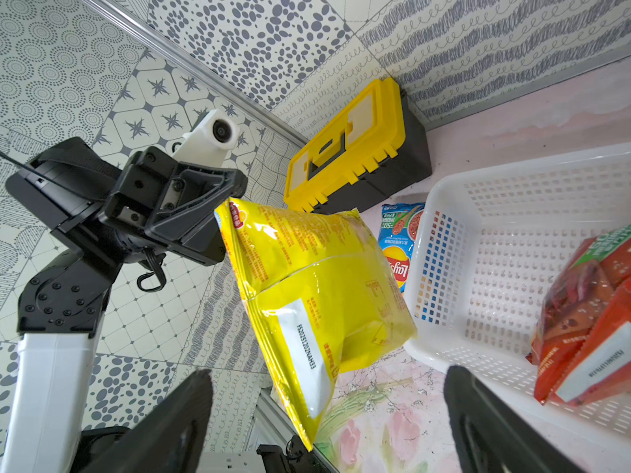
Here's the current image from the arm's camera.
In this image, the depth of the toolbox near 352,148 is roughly 530 mm.
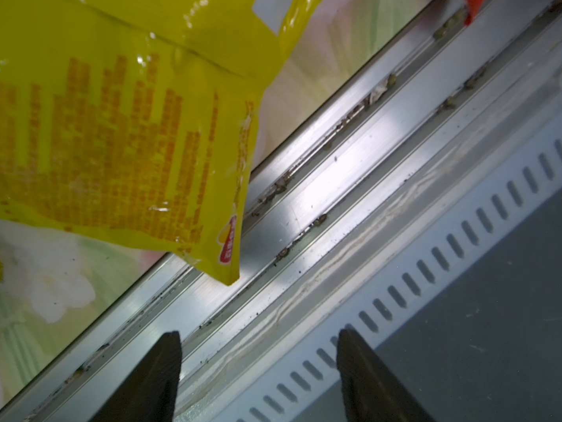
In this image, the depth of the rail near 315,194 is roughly 150 mm.
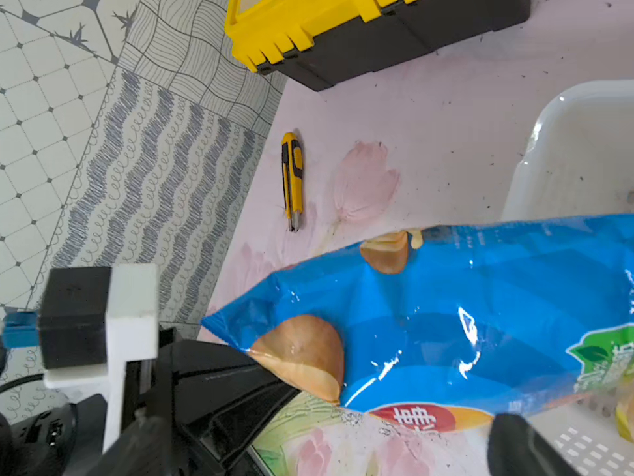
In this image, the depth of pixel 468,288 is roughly 177 mm.
